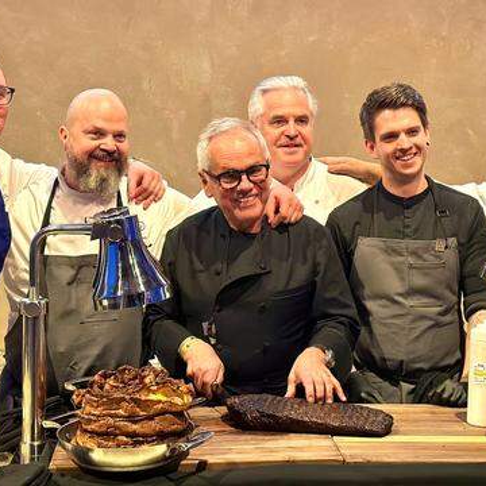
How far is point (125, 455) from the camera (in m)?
1.93
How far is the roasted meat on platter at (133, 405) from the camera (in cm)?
195.3
